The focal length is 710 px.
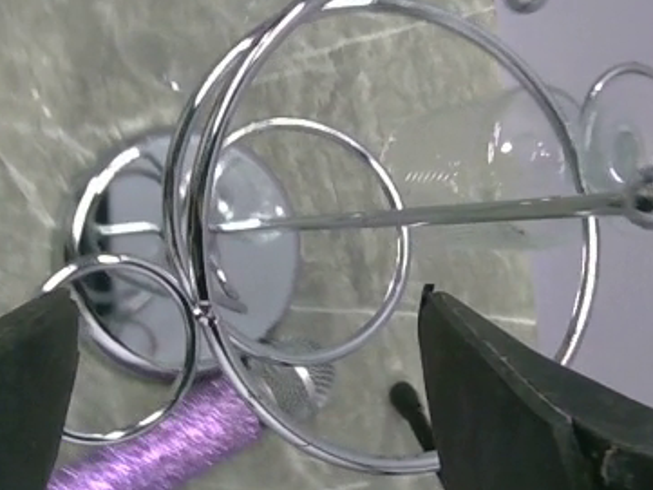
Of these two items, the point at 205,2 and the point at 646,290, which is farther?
the point at 646,290

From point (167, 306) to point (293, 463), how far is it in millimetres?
141

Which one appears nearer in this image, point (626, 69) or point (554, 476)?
point (554, 476)

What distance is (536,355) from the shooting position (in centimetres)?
11.0

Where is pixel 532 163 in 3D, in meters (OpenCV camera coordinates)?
(0.075, -0.030, 0.264)

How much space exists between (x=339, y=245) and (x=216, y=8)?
0.17 m

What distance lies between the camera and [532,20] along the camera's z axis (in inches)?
20.46

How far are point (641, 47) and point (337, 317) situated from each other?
0.26 meters

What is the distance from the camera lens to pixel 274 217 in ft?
1.40

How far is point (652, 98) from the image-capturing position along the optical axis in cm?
26.2

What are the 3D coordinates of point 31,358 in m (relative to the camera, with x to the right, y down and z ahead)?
(-0.051, 0.020, 0.119)

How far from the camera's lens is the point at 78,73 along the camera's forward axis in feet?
1.27

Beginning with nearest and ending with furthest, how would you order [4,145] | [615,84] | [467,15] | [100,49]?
[615,84] < [4,145] < [100,49] < [467,15]

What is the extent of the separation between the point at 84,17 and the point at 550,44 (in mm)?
321

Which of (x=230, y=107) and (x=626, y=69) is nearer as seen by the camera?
(x=230, y=107)

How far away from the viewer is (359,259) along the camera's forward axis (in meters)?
0.48

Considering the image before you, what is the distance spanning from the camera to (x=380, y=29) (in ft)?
1.60

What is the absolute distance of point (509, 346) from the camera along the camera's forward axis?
11.4 cm

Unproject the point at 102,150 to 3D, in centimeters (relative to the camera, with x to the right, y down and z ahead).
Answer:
(-12.7, -5.3, 39.3)

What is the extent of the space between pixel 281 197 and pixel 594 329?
10.02 inches

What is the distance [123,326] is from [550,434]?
0.33 m

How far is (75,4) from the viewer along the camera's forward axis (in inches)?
15.13

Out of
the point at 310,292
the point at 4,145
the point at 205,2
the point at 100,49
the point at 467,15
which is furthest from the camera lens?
the point at 467,15
